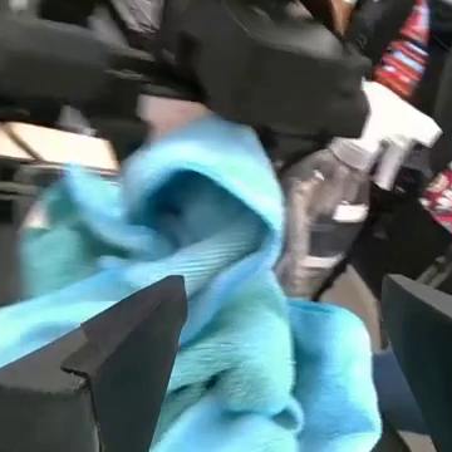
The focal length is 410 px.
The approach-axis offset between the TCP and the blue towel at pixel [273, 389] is 6 centimetres.
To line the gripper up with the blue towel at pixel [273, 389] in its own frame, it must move 8 centimetres down.
